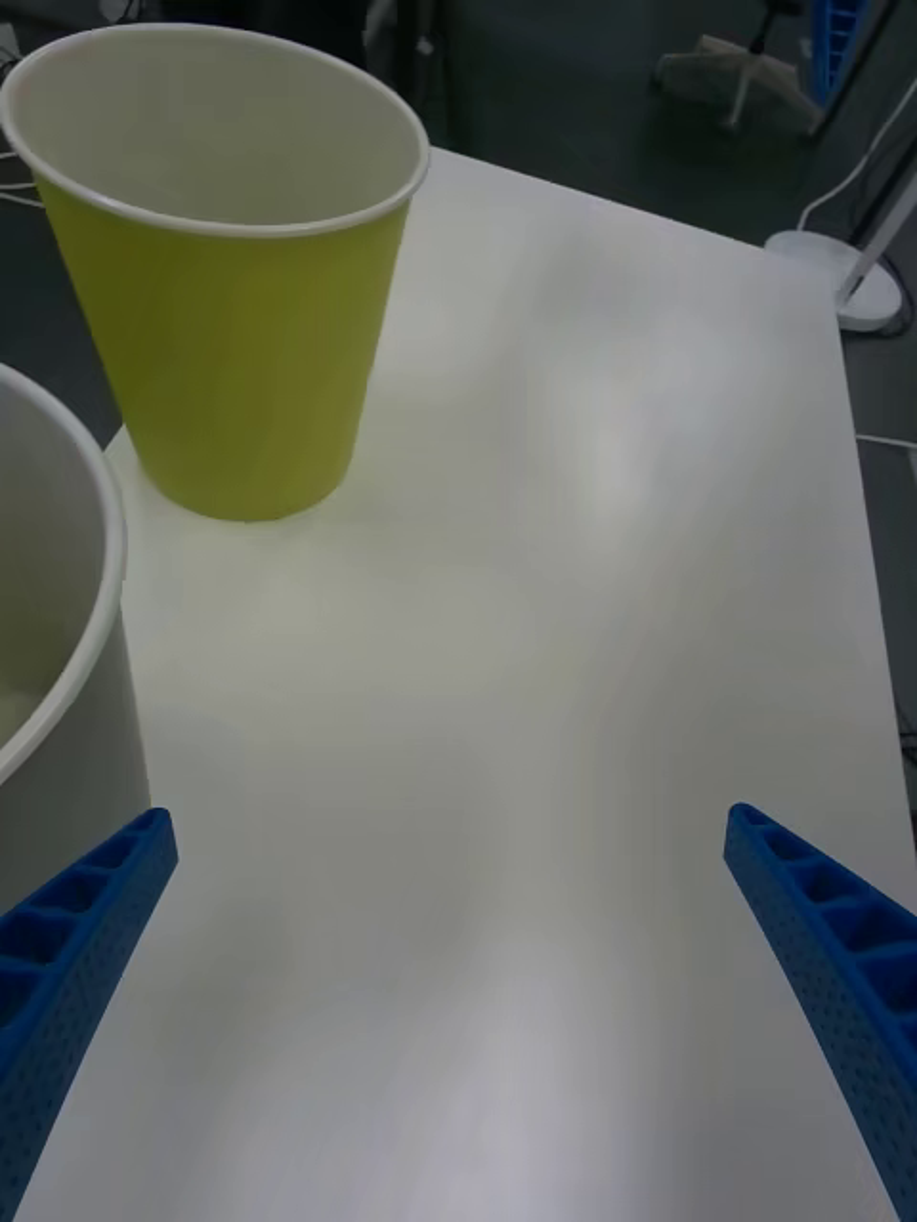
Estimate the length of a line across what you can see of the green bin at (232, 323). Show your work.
True size ≈ 19.6 cm
Opposite edges: (85, 315), (424, 175)
Size in pixels = √((424 − 85)² + (315 − 175)²) = 367 px
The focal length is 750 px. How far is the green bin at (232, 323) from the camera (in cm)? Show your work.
Depth = focal length × true size / size in pixels = 750 × 19.6 / 367 = 40.1 cm
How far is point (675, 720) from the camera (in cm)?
50.1
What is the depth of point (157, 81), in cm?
43.0
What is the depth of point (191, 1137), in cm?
33.4
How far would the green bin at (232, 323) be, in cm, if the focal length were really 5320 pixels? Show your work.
Depth = focal length × true size / size in pixels = 5320 × 19.6 / 367 = 284.1 cm
